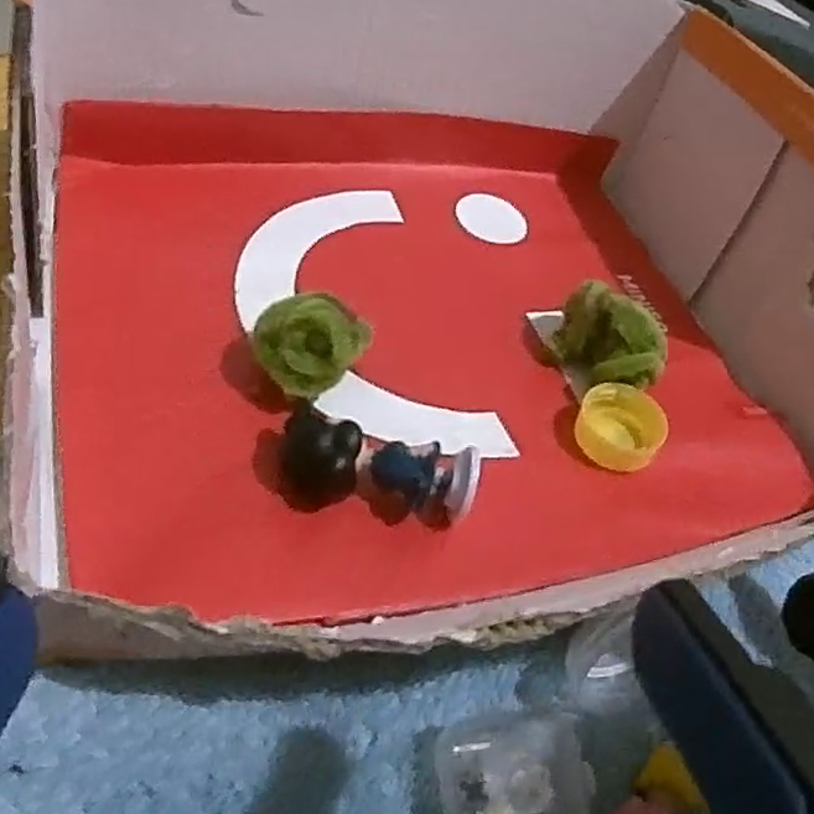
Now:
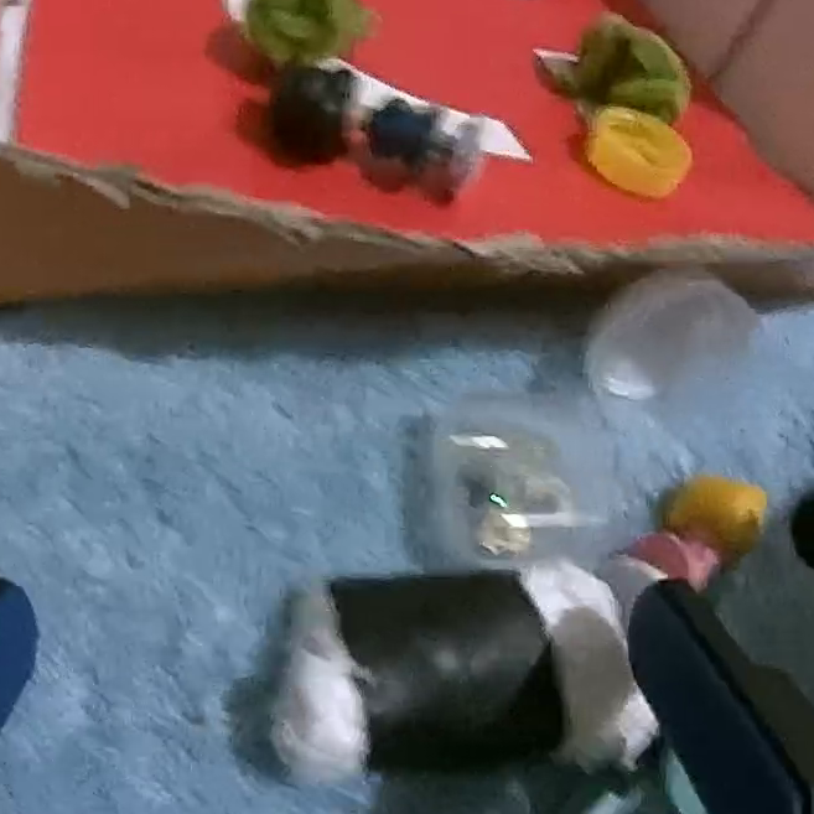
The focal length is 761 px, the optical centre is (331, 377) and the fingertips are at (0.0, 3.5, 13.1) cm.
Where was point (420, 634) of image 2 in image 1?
out of view
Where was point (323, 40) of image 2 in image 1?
[327, 376]
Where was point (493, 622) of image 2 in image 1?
out of view
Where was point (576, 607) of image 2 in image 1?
out of view
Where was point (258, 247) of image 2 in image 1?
[288, 650]
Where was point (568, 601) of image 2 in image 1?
out of view
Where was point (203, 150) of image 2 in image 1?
[228, 508]
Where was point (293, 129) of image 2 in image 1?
[306, 479]
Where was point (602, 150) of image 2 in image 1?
[586, 432]
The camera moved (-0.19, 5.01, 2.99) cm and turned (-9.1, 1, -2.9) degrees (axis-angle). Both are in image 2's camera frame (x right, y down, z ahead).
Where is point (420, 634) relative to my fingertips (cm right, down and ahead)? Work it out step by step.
Same point in image 1: out of view, so can't triangulate
Estimated depth ~ 11.1 cm
Right of the camera ~ 1.4 cm
Down from the camera ~ 3.9 cm
Offset = (right, down, depth) - fingertips = (1.4, 3.9, 11.1) - (0.0, 3.5, 13.1) = (1.4, 0.4, -2.0) cm
Between the fingers? yes
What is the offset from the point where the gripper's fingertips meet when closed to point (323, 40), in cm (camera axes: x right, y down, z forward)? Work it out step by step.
Same point in image 1: (327, 376)
Lens distortion: too large to triangulate
Estimated depth ~ 18.1 cm
Right of the camera ~ -0.2 cm
Down from the camera ~ -8.6 cm
Offset = (right, down, depth) - fingertips = (-0.2, -8.6, 18.1) - (0.0, 3.5, 13.1) = (-0.2, -12.1, 5.0) cm
Between the fingers? no
